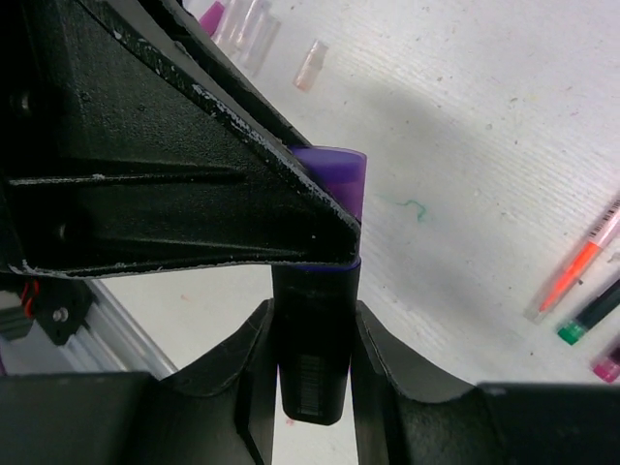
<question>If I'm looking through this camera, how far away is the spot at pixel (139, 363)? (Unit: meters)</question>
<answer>0.337 meters.</answer>
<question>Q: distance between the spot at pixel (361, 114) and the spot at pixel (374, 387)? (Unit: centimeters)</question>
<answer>20.9 centimeters.</answer>
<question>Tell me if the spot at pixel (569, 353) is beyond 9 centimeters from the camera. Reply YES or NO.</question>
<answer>YES.</answer>
